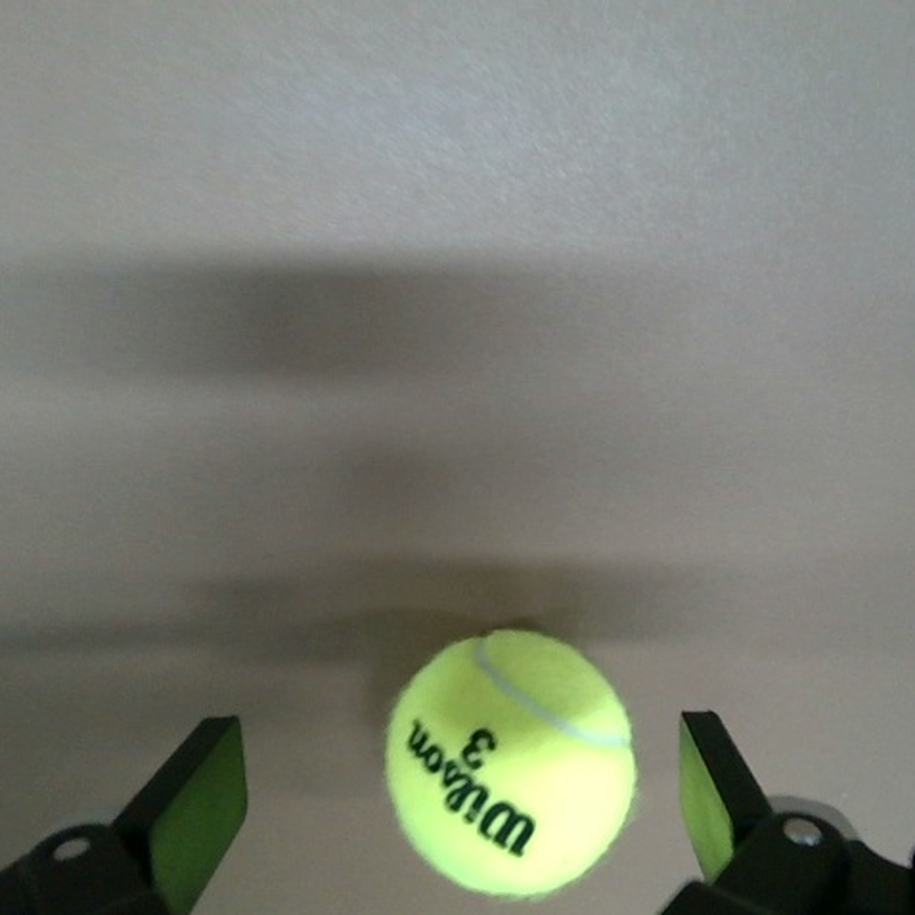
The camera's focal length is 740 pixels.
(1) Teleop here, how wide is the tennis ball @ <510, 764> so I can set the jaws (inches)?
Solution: Roughly 2.6in.
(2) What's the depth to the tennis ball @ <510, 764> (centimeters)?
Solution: I'd estimate 18.0cm.
